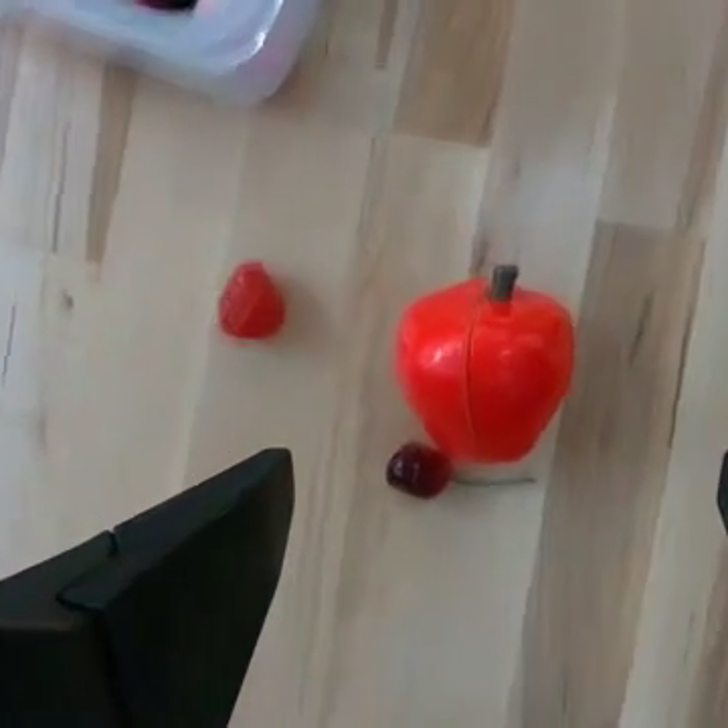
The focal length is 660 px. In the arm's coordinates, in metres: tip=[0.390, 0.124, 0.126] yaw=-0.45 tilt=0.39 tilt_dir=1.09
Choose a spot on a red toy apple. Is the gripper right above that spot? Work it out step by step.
Red toy apple: pixel (486, 332)
Spot straight below the gripper: (490, 441)
Offset right in the picture ≈ -0.003 m
Offset up in the picture ≈ 0.033 m
Picture right, in the arm's axes = (cos(yaw), sin(yaw)) = (cos(-0.45), sin(-0.45)) = (0.900, -0.435)
Picture up, in the arm's axes = (-sin(yaw), cos(yaw)) = (0.435, 0.900)
Move = offset right × picture right + offset up × picture up = -0.003 × (0.900, -0.435) + 0.033 × (0.435, 0.900) = (0.012, 0.031) m
Target = tip + move = (0.390, 0.124) + (0.012, 0.031) = (0.402, 0.155) m
Length of the move = √(0.012² + 0.031²) = 0.033 m
Lined up (within 0.02 m)? 0.033 ≥ 0.02, so no
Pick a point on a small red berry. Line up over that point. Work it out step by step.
Small red berry: pixel (251, 306)
Spot straight below the gripper: (490, 441)
Offset right in the picture ≈ -0.082 m
Offset up in the picture ≈ 0.045 m
Picture right, in the arm's axes = (cos(yaw), sin(yaw)) = (cos(-0.45), sin(-0.45)) = (0.900, -0.435)
Picture up, in the arm's axes = (-sin(yaw), cos(yaw)) = (0.435, 0.900)
Move = offset right × picture right + offset up × picture up = -0.082 × (0.900, -0.435) + 0.045 × (0.435, 0.900) = (-0.054, 0.076) m
Target = tip + move = (0.390, 0.124) + (-0.054, 0.076) = (0.336, 0.200) m
Length of the move = √((-0.054)² + 0.076²) = 0.093 m
Already lined up (within 0.02 m)? 0.093 ≥ 0.02, so no
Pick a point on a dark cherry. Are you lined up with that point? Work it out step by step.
Dark cherry: pixel (419, 472)
Spot straight below the gripper: (490, 441)
Offset right in the picture ≈ -0.024 m
Offset up in the picture ≈ -0.013 m
Picture right, in the arm's axes = (cos(yaw), sin(yaw)) = (cos(-0.45), sin(-0.45)) = (0.900, -0.435)
Picture up, in the arm's axes = (-sin(yaw), cos(yaw)) = (0.435, 0.900)
Move = offset right × picture right + offset up × picture up = -0.024 × (0.900, -0.435) + (-0.013) × (0.435, 0.900) = (-0.027, -0.001) m
Target = tip + move = (0.390, 0.124) + (-0.027, -0.001) = (0.363, 0.123) m
Length of the move = √((-0.027)² + (-0.001)²) = 0.027 m
Lined up (within 0.02 m)? 0.027 ≥ 0.02, so no
